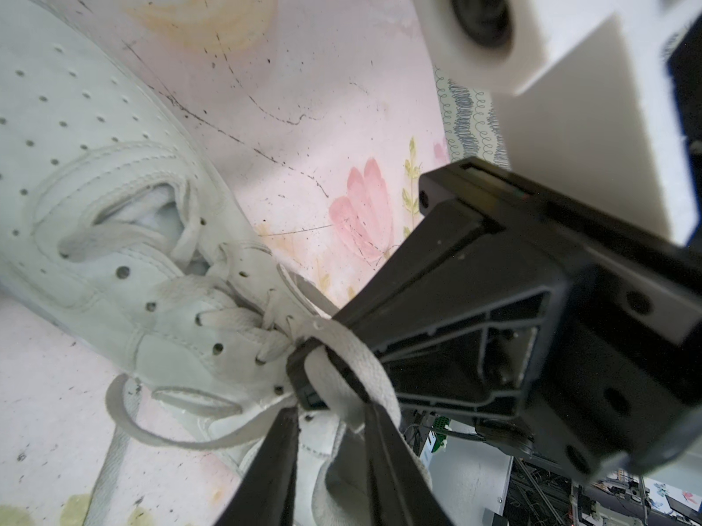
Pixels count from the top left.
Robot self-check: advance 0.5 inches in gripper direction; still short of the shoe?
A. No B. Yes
B
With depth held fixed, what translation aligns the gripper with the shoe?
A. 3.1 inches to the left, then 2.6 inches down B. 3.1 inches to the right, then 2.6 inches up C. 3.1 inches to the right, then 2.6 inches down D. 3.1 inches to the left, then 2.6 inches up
D
